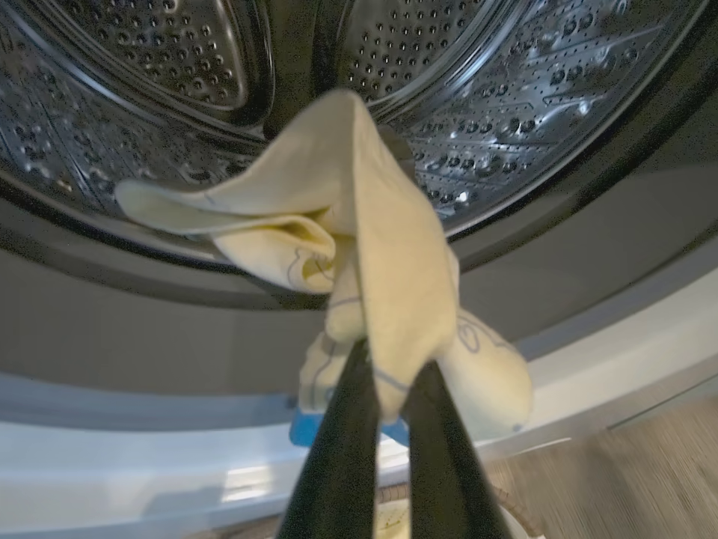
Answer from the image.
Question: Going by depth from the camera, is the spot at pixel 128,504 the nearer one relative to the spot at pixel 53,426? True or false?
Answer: false

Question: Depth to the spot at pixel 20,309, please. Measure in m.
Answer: 0.144 m

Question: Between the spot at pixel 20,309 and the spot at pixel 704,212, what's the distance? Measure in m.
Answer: 0.247 m

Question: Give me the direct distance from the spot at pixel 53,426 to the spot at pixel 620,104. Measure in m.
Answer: 0.242 m

